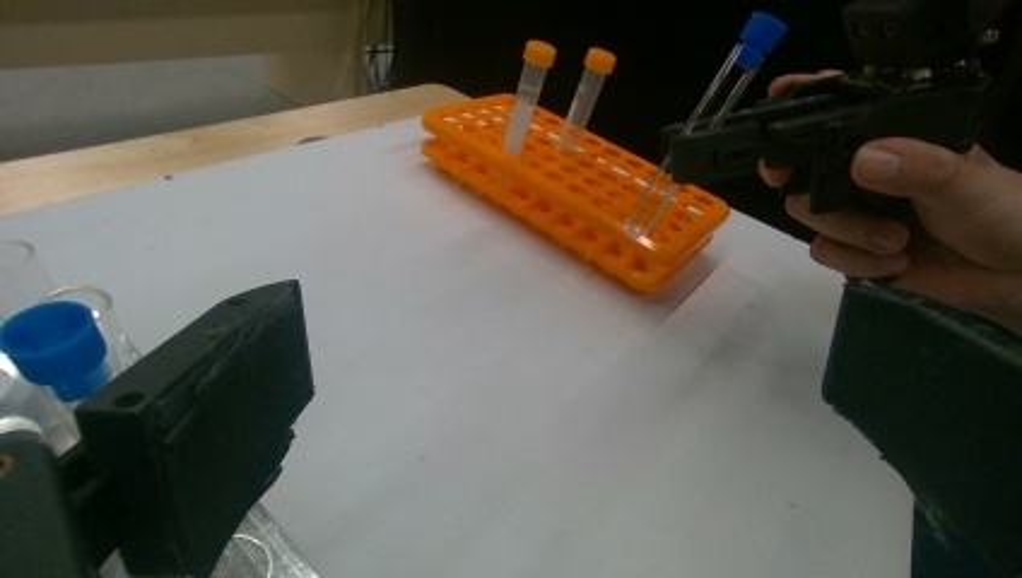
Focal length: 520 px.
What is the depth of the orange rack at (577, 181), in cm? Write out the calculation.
Physical size ≈ 24.4 cm
Opposite edges: (424, 115), (694, 255)
Apparent size = √((694 - 424)² + (255 - 115)²) = 304 px
Depth = focal length · physical size / apparent size = 520 · 24.4 / 304 = 41.7 cm
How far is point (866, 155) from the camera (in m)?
0.223
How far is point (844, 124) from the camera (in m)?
0.225
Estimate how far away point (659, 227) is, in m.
0.371
